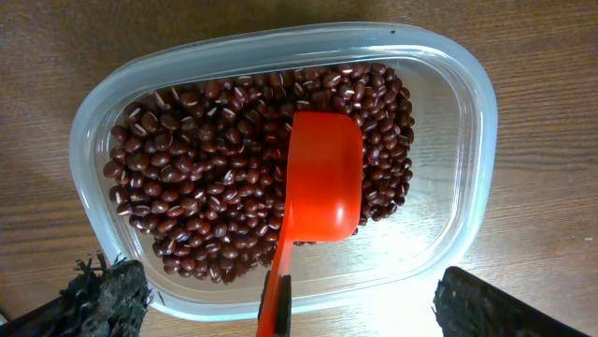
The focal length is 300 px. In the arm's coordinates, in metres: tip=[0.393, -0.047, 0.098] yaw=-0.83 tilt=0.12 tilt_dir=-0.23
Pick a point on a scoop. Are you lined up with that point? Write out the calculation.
Scoop: pixel (324, 171)
Going straight down, the gripper lands at: (289, 228)
Offset right in the image: about 0.014 m
Offset up in the image: about 0.023 m
Image right, in the arm's axes = (cos(yaw), sin(yaw)) = (cos(-0.83), sin(-0.83)) = (0.675, -0.738)
Image up, in the arm's axes = (-sin(yaw), cos(yaw)) = (0.738, 0.675)
Move = offset right * image right + offset up * image up = 0.014 * (0.675, -0.738) + 0.023 * (0.738, 0.675) = (0.026, 0.005) m
Target = tip + move = (0.393, -0.047) + (0.026, 0.005) = (0.419, -0.042) m
Length of the move = sqrt(0.026^2 + 0.005^2) = 0.026 m
Lined up (within 0.02 m)? 0.026 >= 0.02, so no
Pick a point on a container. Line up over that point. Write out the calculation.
Container: pixel (393, 258)
Going straight down, the gripper lands at: (289, 228)
Offset right in the image: about 0.085 m
Offset up in the image: about -0.080 m
Image right, in the arm's axes = (cos(yaw), sin(yaw)) = (cos(-0.83), sin(-0.83)) = (0.675, -0.738)
Image up, in the arm's axes = (-sin(yaw), cos(yaw)) = (0.738, 0.675)
Move = offset right * image right + offset up * image up = 0.085 * (0.675, -0.738) + (-0.080) * (0.738, 0.675) = (-0.002, -0.117) m
Target = tip + move = (0.393, -0.047) + (-0.002, -0.117) = (0.391, -0.164) m
Length of the move = sqrt((-0.002)^2 + (-0.117)^2) = 0.117 m
Lined up already (within 0.02 m)? 0.117 >= 0.02, so no
